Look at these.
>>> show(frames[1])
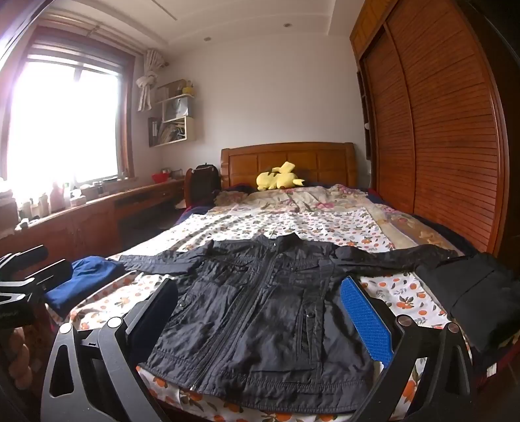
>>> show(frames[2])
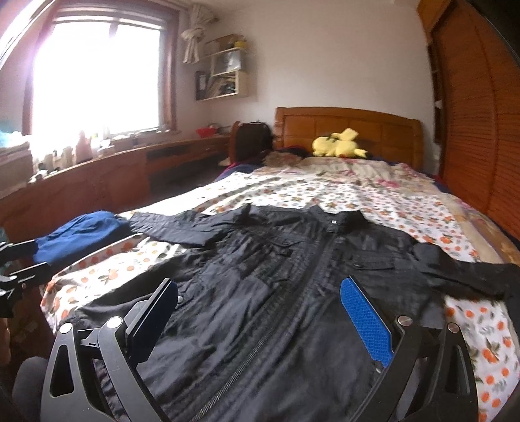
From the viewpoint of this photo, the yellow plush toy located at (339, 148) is 1.551 meters away.
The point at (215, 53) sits 1.730 meters from the camera.
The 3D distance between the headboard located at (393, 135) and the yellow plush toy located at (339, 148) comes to 0.593 meters.
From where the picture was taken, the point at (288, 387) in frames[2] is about 0.145 meters away.
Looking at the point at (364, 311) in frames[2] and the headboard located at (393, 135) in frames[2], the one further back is the headboard located at (393, 135) in frames[2].
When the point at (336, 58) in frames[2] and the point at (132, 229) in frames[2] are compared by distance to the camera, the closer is the point at (132, 229) in frames[2].
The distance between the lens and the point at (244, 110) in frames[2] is 2.111 meters.
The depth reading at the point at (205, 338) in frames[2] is 0.220 meters.
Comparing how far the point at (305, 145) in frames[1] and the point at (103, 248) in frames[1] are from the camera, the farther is the point at (305, 145) in frames[1].
